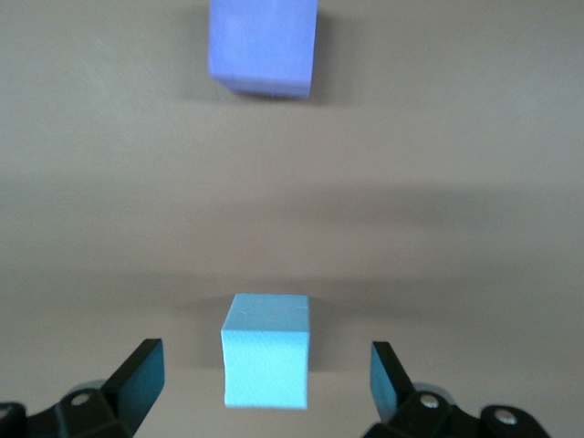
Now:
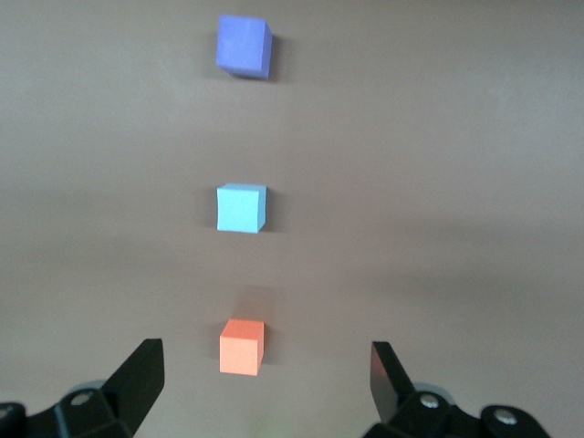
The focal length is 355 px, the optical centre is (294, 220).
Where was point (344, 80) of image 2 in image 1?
[453, 98]
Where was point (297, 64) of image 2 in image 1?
[365, 68]
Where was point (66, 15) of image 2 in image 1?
out of view
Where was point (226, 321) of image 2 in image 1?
out of view
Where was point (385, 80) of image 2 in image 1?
[530, 96]
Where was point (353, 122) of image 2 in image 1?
[468, 175]
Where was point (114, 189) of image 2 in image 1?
[20, 309]
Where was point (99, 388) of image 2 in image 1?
on the gripper
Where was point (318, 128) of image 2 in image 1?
[404, 187]
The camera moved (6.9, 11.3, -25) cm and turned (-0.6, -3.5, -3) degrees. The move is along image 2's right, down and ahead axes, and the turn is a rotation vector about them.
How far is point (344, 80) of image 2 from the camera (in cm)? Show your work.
Match in image 1: (453, 98)
Lens distortion: small
Corrected for the turn = (453, 98) rotated by (0.6, 3.5, 3) degrees = (487, 99)
Parallax in x = 487 - 344 = 143 px
Pixels from centre = 487 - 294 = 193 px
Depth = (focal length * move right - pixels from centre * move ahead) / parallax = (355 * 6.9 - 193 * (-25)) / 143 = (2449.5 - (-4825)) / 143 = 7274.5 / 143 = 50.9 cm
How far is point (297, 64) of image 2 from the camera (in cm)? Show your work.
Match in image 1: (365, 68)
Lens distortion: small
Corrected for the turn = (365, 68) rotated by (0.6, 3.5, 3) degrees = (396, 66)
Parallax in x = 396 - 297 = 99 px
Pixels from centre = 396 - 294 = 102 px
Depth = (focal length * move right - pixels from centre * move ahead) / parallax = (355 * 6.9 - 102 * (-25)) / 99 = (2449.5 - (-2550)) / 99 = 4999.5 / 99 = 50.5 cm
